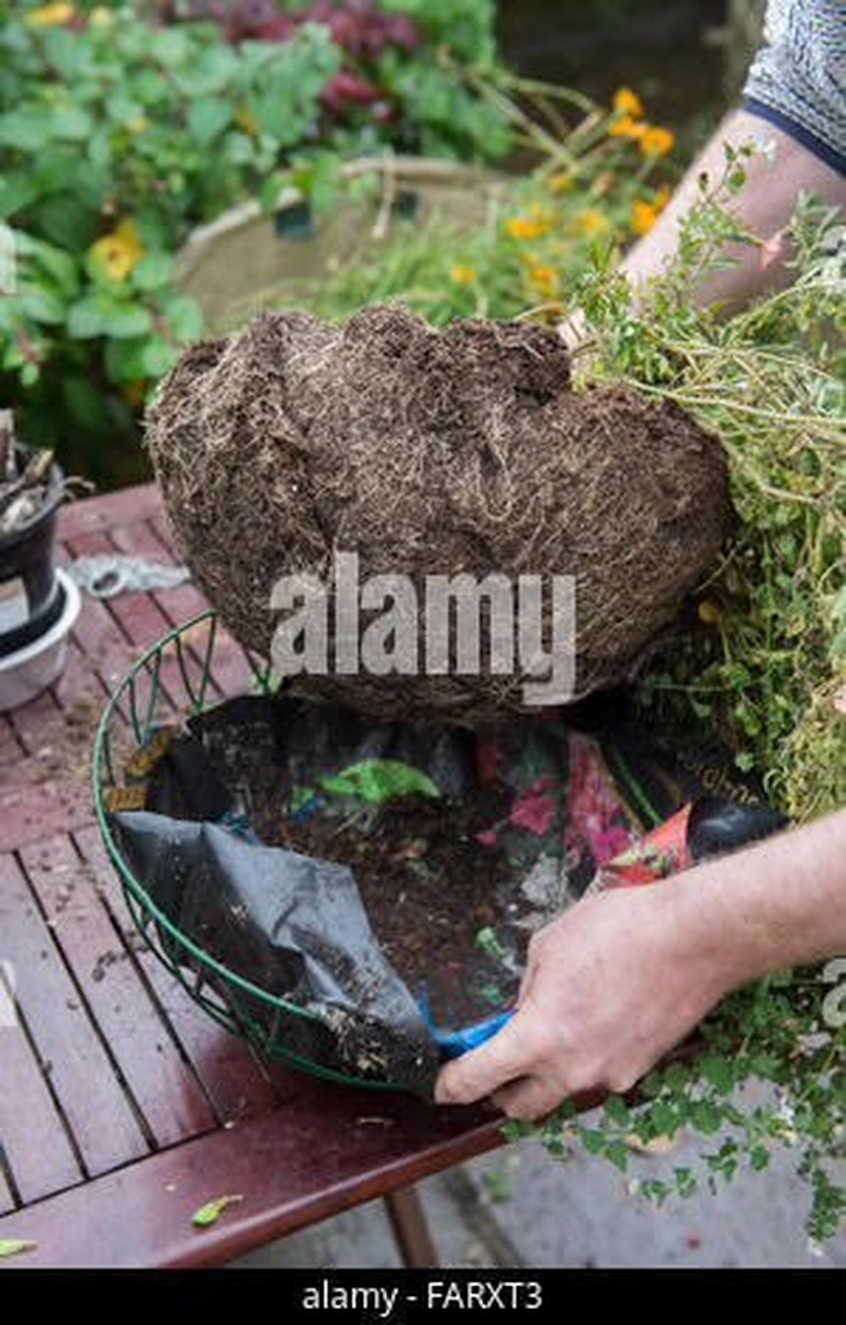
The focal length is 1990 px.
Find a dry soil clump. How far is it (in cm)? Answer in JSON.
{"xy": [435, 486], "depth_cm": 98.3}
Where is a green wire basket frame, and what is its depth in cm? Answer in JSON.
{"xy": [142, 909], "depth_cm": 101.1}
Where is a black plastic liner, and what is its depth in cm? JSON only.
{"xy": [322, 909], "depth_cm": 97.9}
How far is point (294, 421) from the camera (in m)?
1.00
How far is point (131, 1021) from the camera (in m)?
1.07
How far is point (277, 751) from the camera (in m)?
1.16
